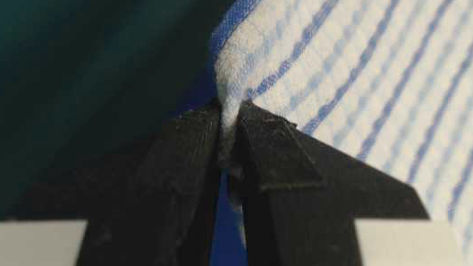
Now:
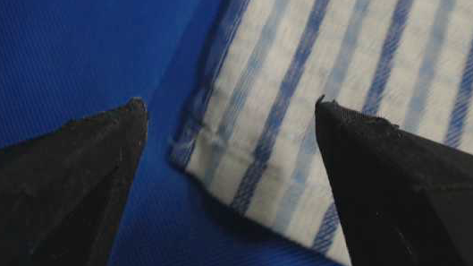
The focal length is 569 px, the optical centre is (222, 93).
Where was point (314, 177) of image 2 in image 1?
out of view
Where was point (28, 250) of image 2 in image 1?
on the gripper
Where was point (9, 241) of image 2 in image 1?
on the gripper
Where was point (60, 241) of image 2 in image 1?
on the gripper
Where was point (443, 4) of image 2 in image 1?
out of view
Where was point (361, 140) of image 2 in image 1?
on the gripper
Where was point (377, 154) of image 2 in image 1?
on the gripper
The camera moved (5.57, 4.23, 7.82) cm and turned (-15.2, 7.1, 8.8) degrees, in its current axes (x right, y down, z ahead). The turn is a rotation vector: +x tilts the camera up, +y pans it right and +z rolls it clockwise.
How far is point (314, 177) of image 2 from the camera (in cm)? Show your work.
Same point in image 1: out of view, so can't triangulate
Depth ≈ 17.2 cm
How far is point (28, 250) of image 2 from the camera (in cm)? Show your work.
Same point in image 1: it moves with the camera, so can't triangulate
Depth ≈ 9.3 cm
